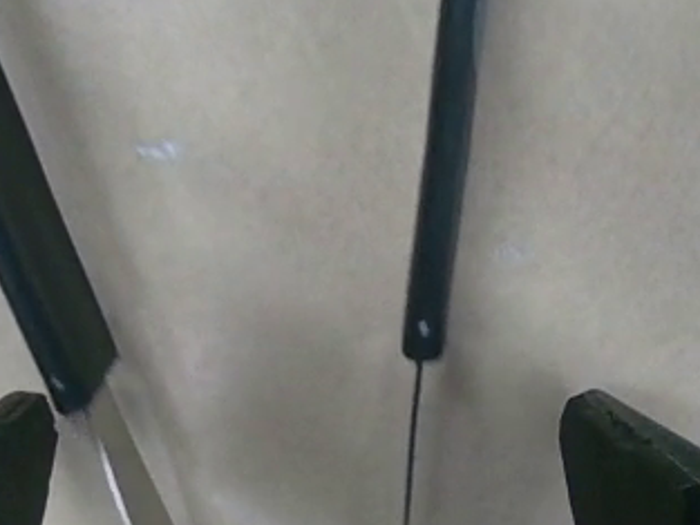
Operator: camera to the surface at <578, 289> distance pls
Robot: 14.9 cm.
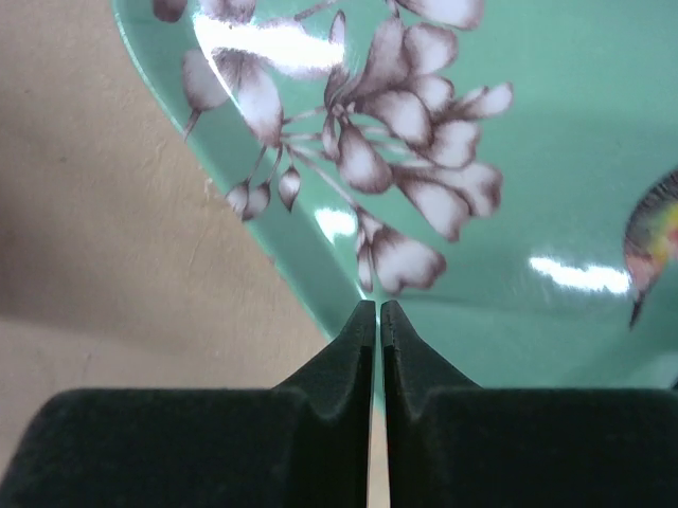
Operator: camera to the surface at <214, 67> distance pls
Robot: 13.9 cm.
